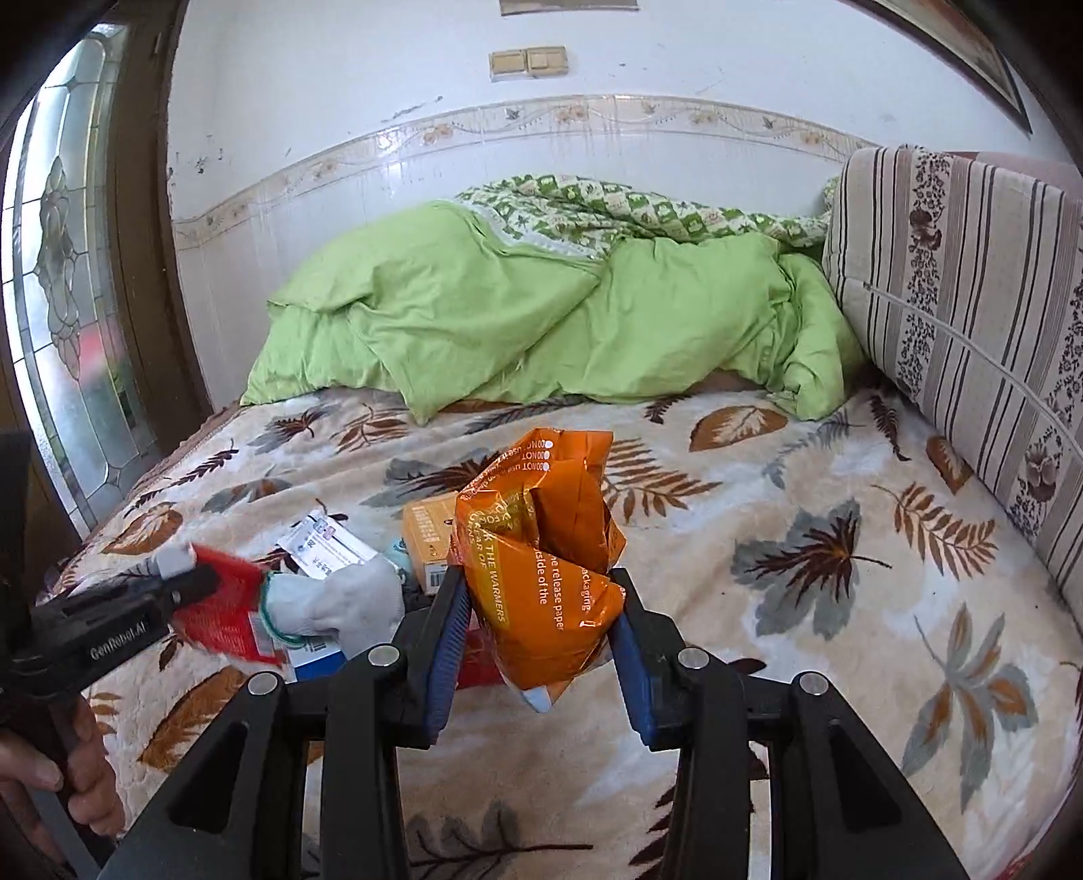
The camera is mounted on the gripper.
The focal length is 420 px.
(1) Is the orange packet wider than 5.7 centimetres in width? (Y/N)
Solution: N
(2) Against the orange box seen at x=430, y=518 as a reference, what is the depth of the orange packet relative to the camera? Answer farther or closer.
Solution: Closer
